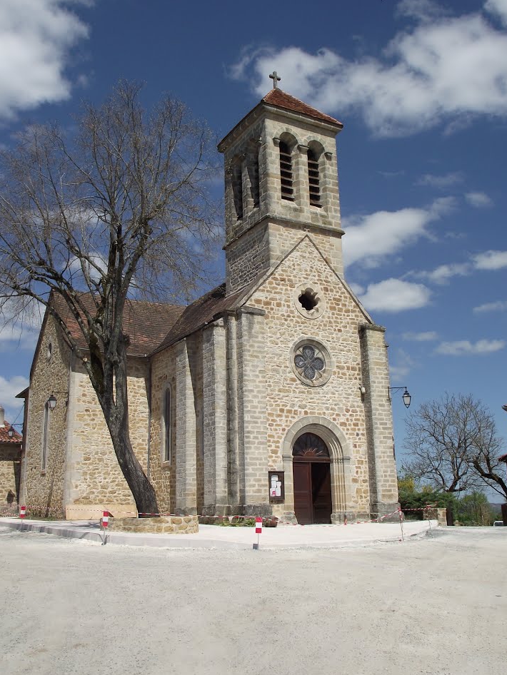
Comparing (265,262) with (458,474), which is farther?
(458,474)

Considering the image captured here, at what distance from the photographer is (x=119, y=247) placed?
15.6m

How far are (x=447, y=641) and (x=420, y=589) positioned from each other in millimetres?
2108

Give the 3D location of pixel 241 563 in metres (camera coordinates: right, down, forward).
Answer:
(-0.19, 3.36, 9.32)

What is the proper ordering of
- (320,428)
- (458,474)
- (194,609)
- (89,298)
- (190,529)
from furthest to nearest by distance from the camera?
(458,474) → (89,298) → (320,428) → (190,529) → (194,609)

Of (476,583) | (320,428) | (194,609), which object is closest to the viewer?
(194,609)

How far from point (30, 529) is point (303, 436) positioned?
8022 mm

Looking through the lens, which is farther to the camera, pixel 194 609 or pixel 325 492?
pixel 325 492

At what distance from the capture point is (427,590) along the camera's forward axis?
7.34m

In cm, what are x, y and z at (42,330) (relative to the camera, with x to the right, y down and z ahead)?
(-868, -31, 2562)

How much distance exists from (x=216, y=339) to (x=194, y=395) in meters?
2.46

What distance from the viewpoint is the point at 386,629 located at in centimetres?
566

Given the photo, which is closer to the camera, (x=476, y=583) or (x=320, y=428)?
(x=476, y=583)

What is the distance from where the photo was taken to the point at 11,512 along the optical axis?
27055 mm

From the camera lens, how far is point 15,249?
1553 centimetres

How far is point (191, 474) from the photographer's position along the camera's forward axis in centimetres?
1839

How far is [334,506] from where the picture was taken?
18391 millimetres

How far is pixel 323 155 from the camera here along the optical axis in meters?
21.8

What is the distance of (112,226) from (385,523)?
10884mm

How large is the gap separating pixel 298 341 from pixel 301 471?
3.84 m

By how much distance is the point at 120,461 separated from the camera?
1491cm

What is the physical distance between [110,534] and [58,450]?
10202 mm

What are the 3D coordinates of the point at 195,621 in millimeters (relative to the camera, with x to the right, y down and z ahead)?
(-540, 2637, 5816)
